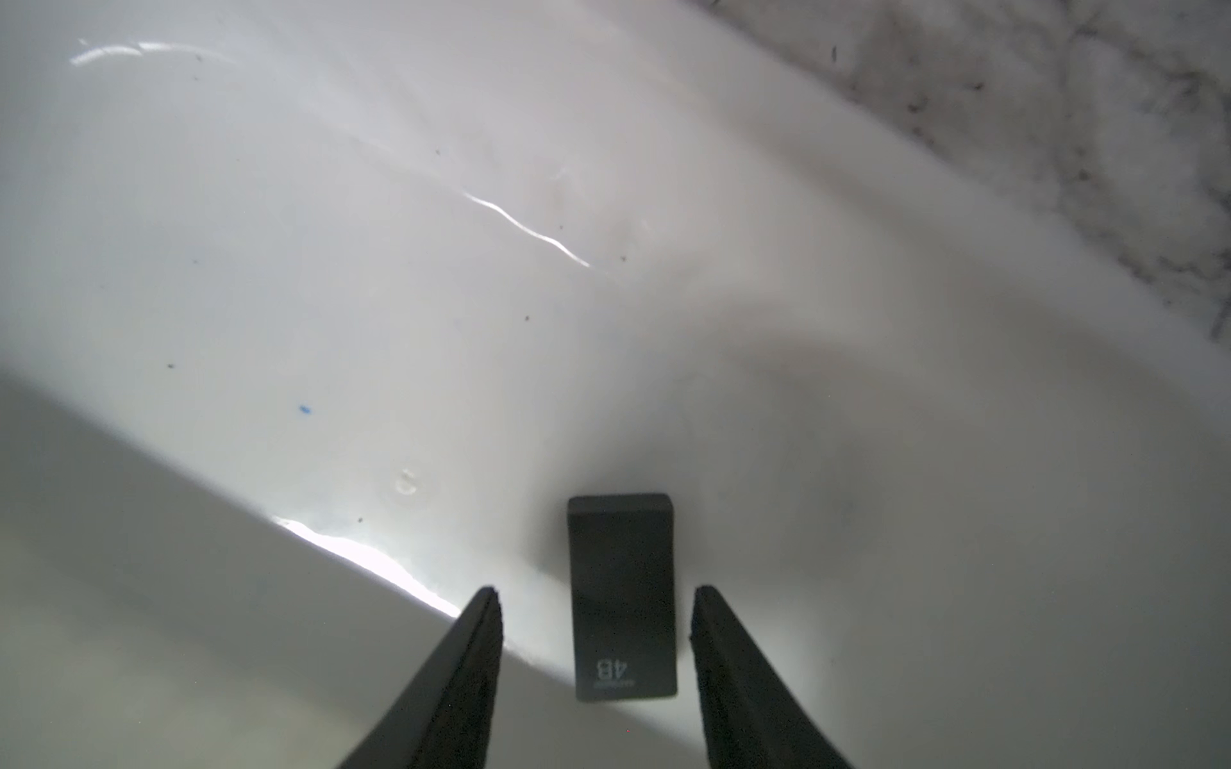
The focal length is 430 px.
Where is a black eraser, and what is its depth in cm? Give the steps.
Pixel: (622, 527)
Edge pixels: (572, 599), (674, 594)
Span in pixels = sqrt((674 - 572)^2 + (599 - 594)^2) = 102 px
Real span ≈ 2.4 cm
Depth = focal length * real span / span in pixels = 430 * 2.4 / 102 = 10.1 cm
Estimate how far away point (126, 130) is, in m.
0.101
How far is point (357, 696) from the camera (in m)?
0.114
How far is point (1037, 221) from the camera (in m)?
0.104
